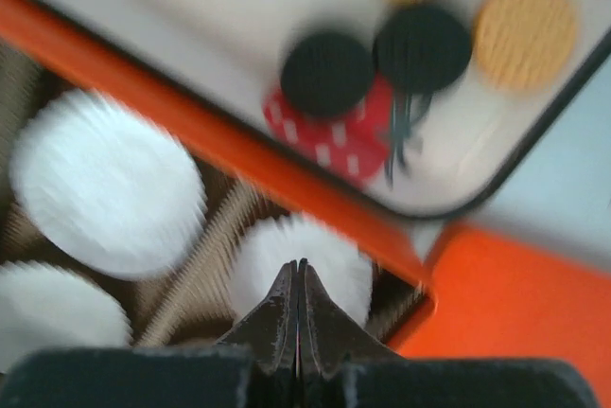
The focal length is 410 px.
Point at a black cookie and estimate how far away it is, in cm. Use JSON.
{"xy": [327, 70], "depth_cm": 19.4}
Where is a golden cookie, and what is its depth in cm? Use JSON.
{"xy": [525, 28], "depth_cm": 18.7}
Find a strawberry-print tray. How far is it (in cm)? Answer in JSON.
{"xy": [214, 42], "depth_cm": 19.6}
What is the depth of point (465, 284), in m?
0.254
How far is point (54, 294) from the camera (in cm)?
24.0
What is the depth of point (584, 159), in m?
0.227
